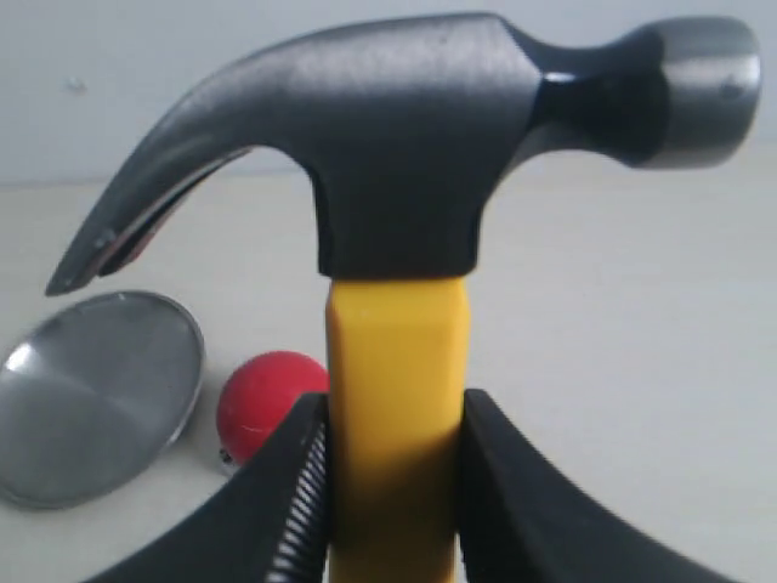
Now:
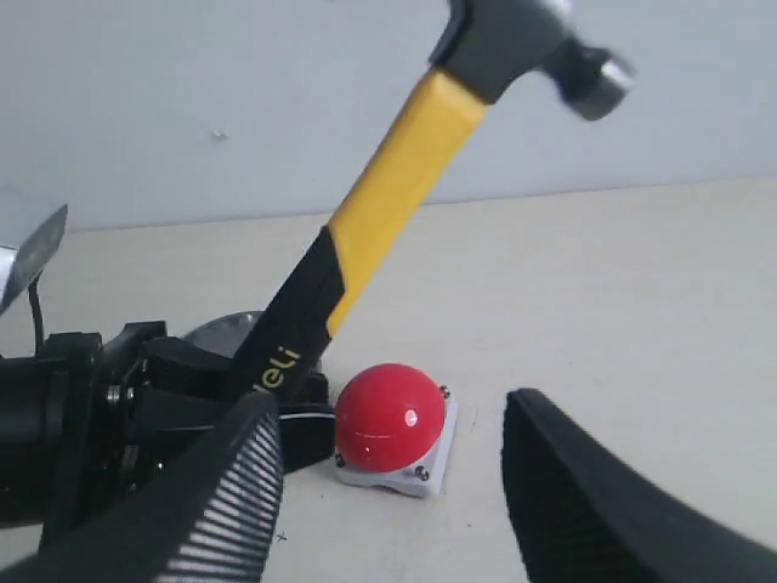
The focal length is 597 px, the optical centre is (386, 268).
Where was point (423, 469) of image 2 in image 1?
hidden
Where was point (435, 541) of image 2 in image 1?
hidden
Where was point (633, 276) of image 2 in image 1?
[520, 250]
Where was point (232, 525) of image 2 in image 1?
on the gripper
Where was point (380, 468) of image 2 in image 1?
hidden
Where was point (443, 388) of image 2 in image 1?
hidden
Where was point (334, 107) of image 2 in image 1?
[211, 65]
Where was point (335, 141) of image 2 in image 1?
hidden
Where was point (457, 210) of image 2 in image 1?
hidden
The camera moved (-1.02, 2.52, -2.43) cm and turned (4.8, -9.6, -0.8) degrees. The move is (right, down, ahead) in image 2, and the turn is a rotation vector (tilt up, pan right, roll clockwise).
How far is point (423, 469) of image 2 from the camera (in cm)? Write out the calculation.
Match in image 1: hidden, so can't triangulate
Estimated depth ~ 45.5 cm
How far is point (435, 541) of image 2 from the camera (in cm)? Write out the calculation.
Match in image 1: hidden, so can't triangulate
Estimated depth ~ 44.7 cm
